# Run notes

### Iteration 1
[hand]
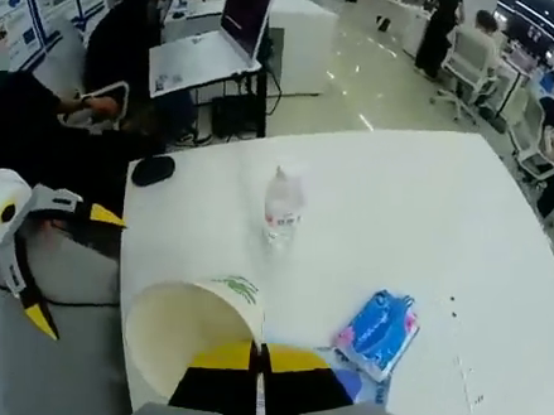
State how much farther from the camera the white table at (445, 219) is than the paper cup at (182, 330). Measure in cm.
Around 42.6 centimetres.

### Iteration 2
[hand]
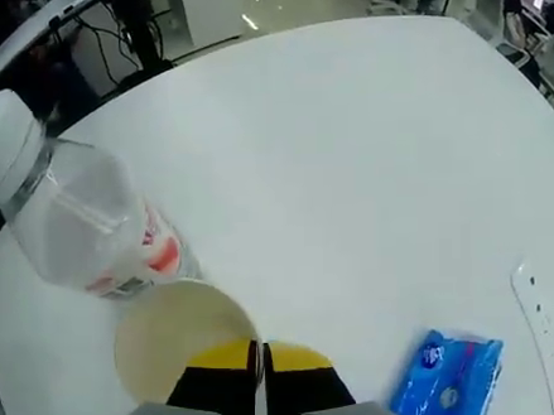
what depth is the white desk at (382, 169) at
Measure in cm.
Around 24.0 centimetres.

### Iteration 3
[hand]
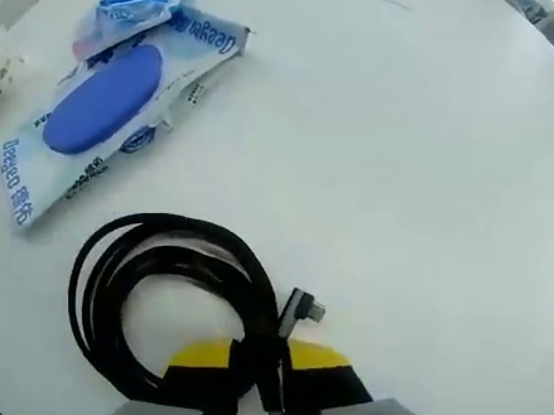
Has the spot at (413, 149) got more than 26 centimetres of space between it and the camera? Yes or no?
No.
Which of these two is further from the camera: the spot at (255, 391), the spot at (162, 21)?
The spot at (162, 21).
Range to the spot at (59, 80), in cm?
Around 17.2 centimetres.
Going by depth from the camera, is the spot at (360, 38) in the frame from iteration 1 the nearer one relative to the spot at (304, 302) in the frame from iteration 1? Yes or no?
No.
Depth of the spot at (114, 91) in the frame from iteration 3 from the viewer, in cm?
Around 14.7 centimetres.
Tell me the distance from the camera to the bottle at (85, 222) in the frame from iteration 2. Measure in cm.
Around 7.6 centimetres.
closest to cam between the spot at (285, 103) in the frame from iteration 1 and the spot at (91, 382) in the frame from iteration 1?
The spot at (91, 382) in the frame from iteration 1.
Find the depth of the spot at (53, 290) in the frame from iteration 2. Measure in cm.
Around 18.0 centimetres.
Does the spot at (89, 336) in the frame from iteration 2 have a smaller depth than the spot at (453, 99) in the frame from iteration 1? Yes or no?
Yes.
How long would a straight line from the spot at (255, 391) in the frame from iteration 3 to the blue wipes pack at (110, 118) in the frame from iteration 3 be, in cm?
Around 18.2 centimetres.
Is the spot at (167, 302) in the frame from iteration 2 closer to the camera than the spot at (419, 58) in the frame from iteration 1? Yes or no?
Yes.
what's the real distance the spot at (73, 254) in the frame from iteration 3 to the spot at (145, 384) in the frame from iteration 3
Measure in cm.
Around 8.9 centimetres.
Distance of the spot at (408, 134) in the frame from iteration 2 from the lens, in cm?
Around 26.3 centimetres.
